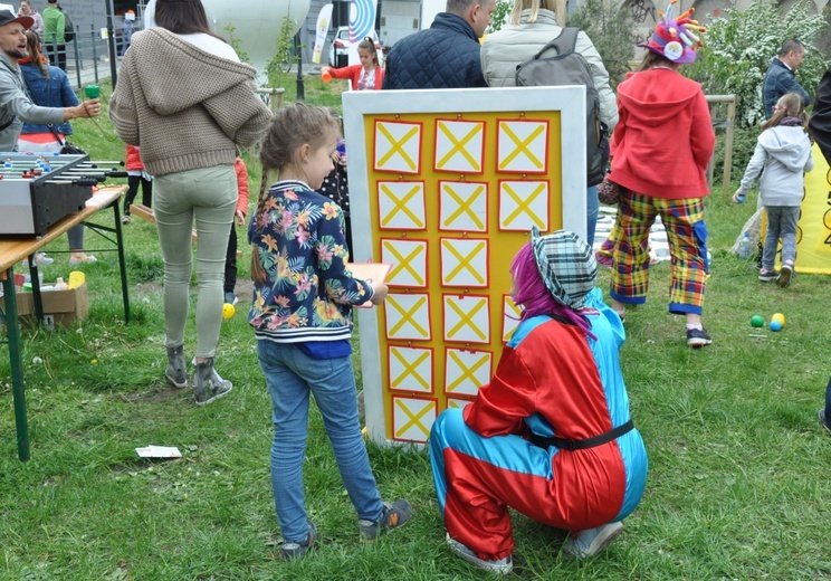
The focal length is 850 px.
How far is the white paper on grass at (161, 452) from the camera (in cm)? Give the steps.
Edge pixels: (135, 452), (180, 451)
Real size ≈ 19.7 cm
Size in the image = √((180 − 135)² + (452 − 451)²) = 45 px
Distance from the camera = focal length × real size ÷ size in the image = 850 × 19.7 ÷ 45 = 372.1 cm
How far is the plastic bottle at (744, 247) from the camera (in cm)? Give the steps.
Edge pixels: (747, 232), (743, 259)
Real size ≈ 23.9 cm
Size in the image = √((747 − 743)² + (259 − 232)²) = 27 px
Distance from the camera = focal length × real size ÷ size in the image = 850 × 23.9 ÷ 27 = 752.4 cm
